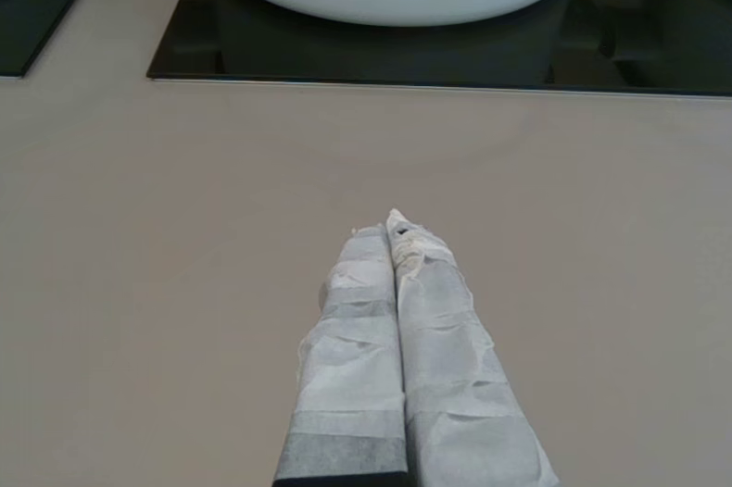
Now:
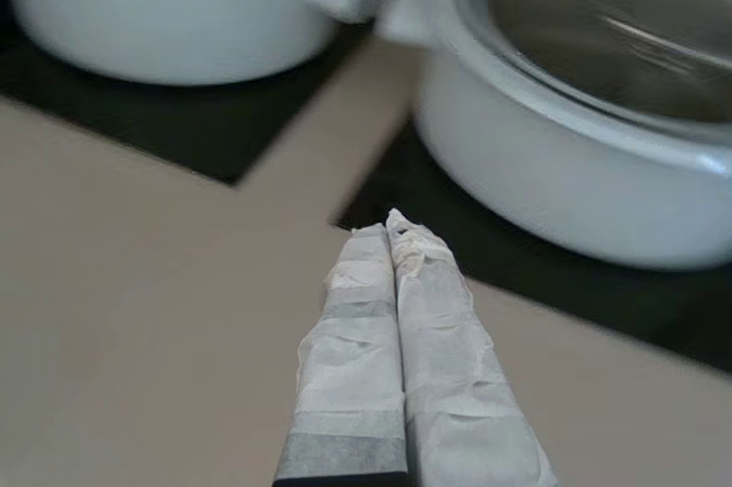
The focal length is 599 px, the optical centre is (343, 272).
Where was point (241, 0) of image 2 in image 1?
out of view
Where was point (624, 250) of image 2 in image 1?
[459, 5]
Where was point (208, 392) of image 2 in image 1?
[49, 271]
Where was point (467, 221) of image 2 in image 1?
[293, 33]
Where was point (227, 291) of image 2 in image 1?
[43, 171]
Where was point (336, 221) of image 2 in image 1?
[150, 72]
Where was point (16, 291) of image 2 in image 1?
out of view
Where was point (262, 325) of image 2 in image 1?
[94, 190]
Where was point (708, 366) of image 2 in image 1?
[574, 85]
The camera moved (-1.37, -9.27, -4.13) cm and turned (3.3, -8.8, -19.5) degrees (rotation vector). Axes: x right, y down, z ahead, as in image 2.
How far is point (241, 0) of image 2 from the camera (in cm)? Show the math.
Same point in image 1: out of view, so can't triangulate
Depth ≈ 48.6 cm
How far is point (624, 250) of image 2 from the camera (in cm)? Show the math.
Same point in image 1: (459, 5)
Lens distortion: small
Without the rotation = (459, 5) rotated by (-3.3, 8.8, 19.5) degrees = (634, 103)
Shift in y = 103 − 250 = -147 px
Pixels from centre = 103 − 272 = -169 px
Depth = (focal length × move down − pixels from centre × move ahead) ÷ shift = (599 × (-9.27) − (-169) × (-4.13)) ÷ (-147) = (-5552.73 − 697.97) ÷ (-147) = -6250.7 ÷ (-147) = 42.5 cm
